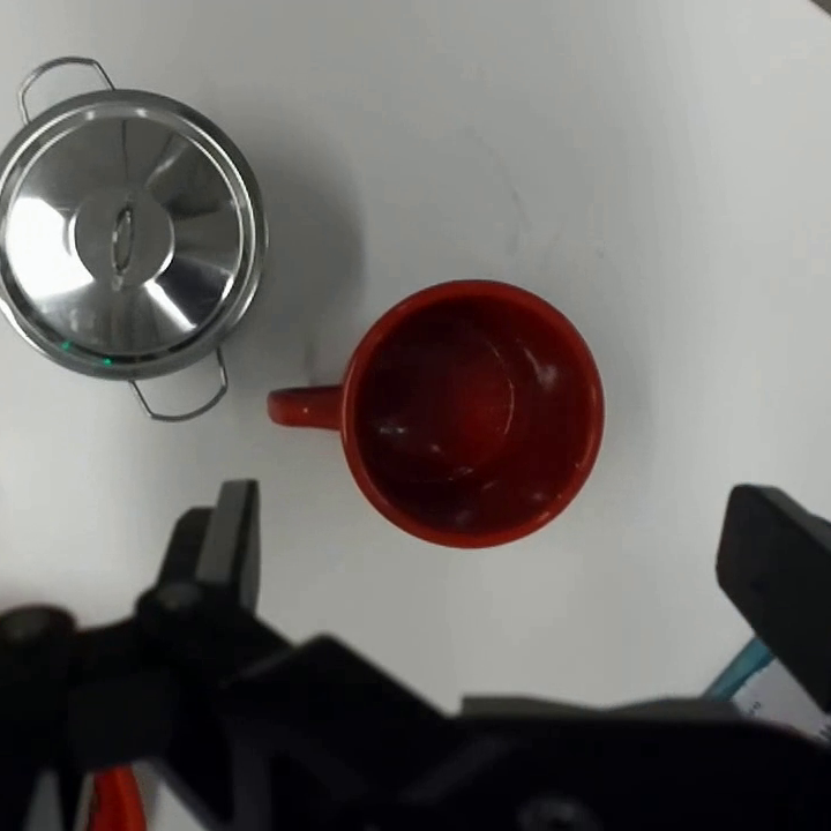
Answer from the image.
**Compare the lidded steel pot with the red mug: which one is closer to the camera?**
the lidded steel pot

**I want to know how far the lidded steel pot near column 124, row 237 is from the red mug near column 474, row 417. Round it.**
6in

**how wide would u say the red mug is
Round it.**
4in

